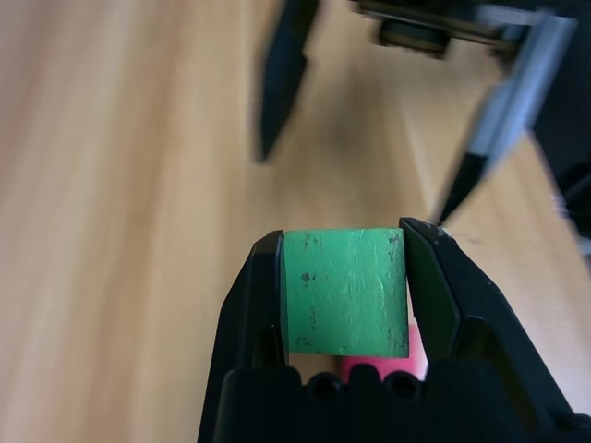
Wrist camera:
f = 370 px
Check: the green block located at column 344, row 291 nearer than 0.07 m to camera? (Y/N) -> N
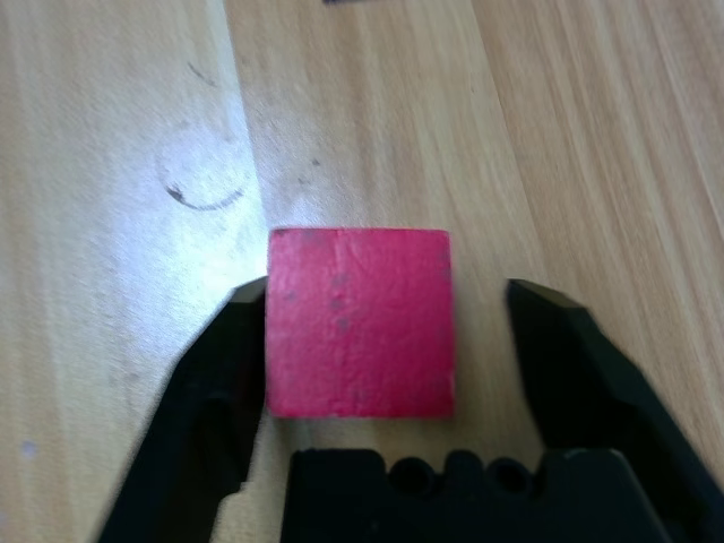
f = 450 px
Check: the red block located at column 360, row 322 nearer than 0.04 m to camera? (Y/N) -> N
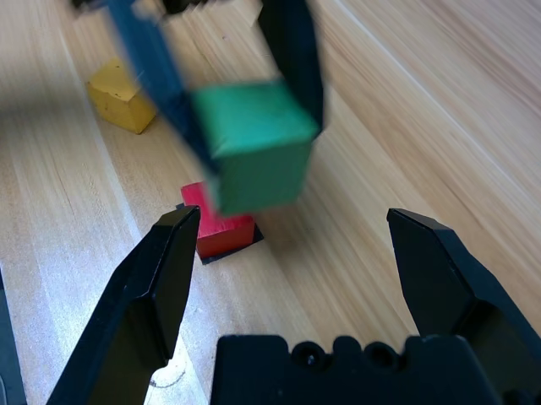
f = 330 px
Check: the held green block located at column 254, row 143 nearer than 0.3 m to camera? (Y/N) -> Y
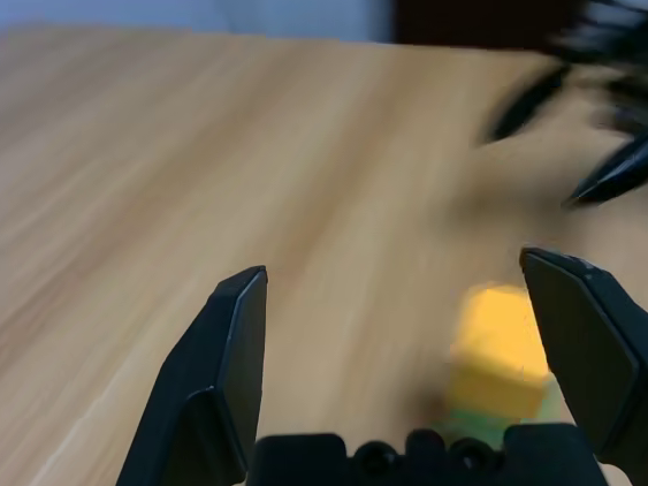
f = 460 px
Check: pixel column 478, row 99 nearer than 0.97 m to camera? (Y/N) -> Y
